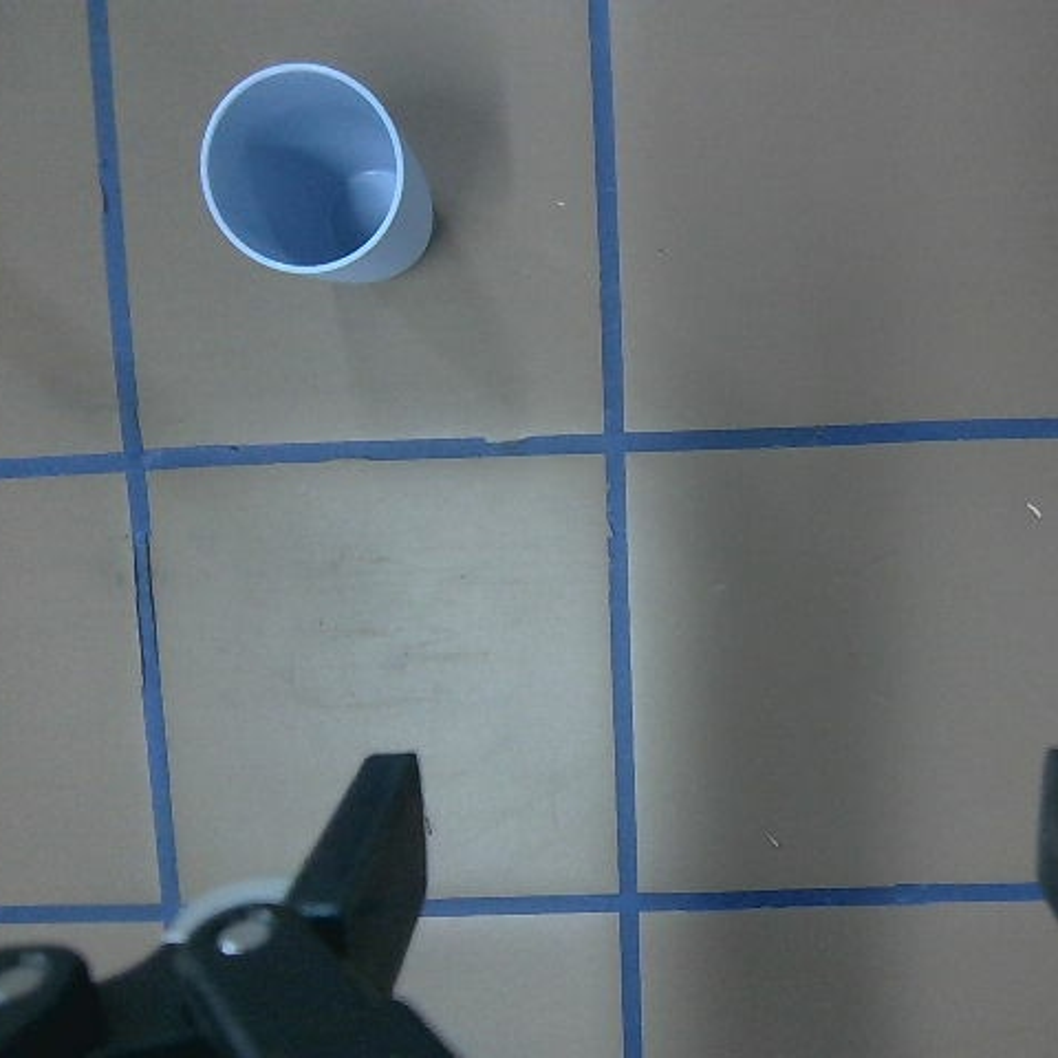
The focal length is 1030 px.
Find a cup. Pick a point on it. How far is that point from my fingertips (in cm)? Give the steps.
Where the fingertips would meet: pixel (728, 775), depth: about 15.9 cm
Cup: pixel (316, 188), depth: about 48.5 cm
Ahead = object depth - fingertip depth = 48.5 - 15.9 = 32.6 cm
Right of the fingertips: about -17.1 cm
Down from the fingertips: about -19.7 cm
Total distance = sqrt(ahead^2 + right^2 + down^2) = sqrt(32.6^2 + (-17.1)^2 + (-19.7)^2) = 41.8 cm
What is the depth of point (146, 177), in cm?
49.9
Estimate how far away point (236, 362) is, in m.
0.508
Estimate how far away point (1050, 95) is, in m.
0.486
